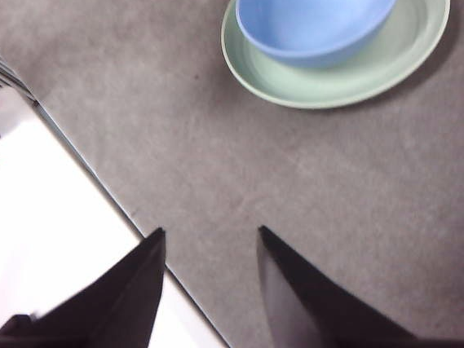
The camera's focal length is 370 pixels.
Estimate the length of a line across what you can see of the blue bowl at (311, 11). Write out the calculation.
Real span ≈ 12.7 cm
Edge pixels: (236, 12), (389, 12)
Span in pixels = 389 − 236 = 153 px
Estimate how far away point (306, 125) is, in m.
0.332
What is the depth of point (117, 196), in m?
0.375
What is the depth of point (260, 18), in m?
0.357
